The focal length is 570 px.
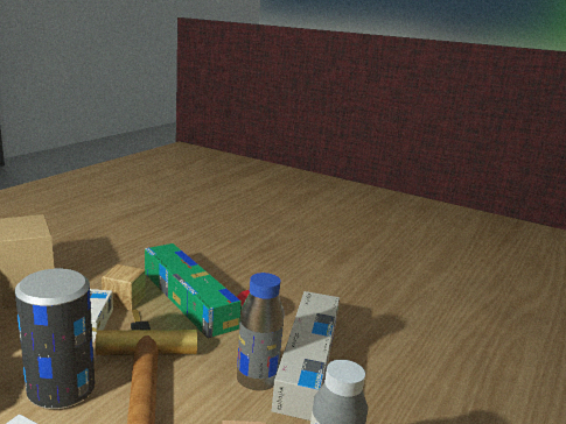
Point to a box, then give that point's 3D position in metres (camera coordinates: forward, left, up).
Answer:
[21, 251], at (0.659, 0.315, -0.048)

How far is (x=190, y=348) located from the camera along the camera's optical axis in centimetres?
61.3

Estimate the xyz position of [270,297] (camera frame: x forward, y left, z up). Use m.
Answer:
(0.550, 0.013, -0.084)

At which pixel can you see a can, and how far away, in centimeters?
(56, 337), 48.9 centimeters

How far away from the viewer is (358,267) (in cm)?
87.8

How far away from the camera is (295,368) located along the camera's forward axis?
21.92 inches

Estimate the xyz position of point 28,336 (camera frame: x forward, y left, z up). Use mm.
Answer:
(489, 229, -112)

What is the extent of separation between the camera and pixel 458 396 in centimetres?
60.6

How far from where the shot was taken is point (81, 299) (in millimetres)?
496

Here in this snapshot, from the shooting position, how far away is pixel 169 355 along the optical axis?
0.618 meters

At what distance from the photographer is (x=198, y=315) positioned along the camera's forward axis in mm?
666

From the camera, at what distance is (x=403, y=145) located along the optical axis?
1.218m
